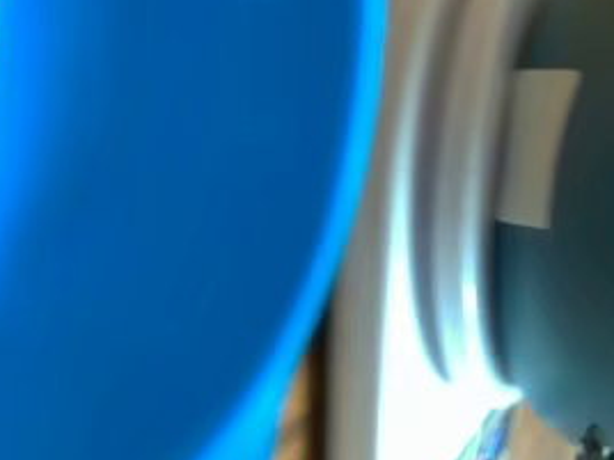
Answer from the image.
How far back from the lens is the spot at pixel (120, 19)?
A: 25.1cm
B: 10.9cm
C: 7.2cm
D: 16.5cm
B: 10.9cm
Is the spot at pixel (397, 406) more remote from the camera than the spot at pixel (8, 51)?
A: No
B: Yes
B: Yes
Are the camera and the spot at pixel (441, 24) separated by more than 30cm?
A: Yes
B: No
B: No
How far away from the viewer does the spot at pixel (427, 349) sit?
A: 26.7cm
B: 8.6cm
C: 12.6cm
D: 18.3cm
D: 18.3cm
Estimate depth: the spot at pixel (534, 330).
A: 10.8cm
B: 16.8cm
C: 7.0cm
B: 16.8cm
